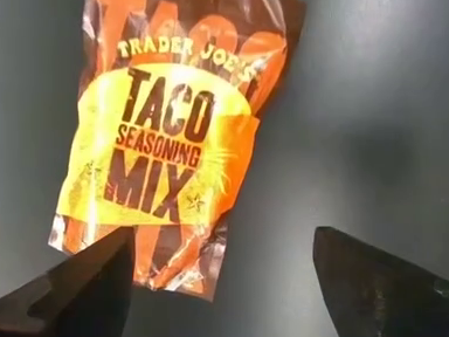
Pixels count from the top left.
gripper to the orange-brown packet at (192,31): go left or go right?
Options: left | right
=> left
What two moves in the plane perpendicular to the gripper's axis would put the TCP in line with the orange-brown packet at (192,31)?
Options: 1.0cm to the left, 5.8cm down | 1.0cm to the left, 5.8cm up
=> 1.0cm to the left, 5.8cm up
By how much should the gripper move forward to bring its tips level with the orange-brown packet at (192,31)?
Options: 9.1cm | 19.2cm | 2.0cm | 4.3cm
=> 4.3cm
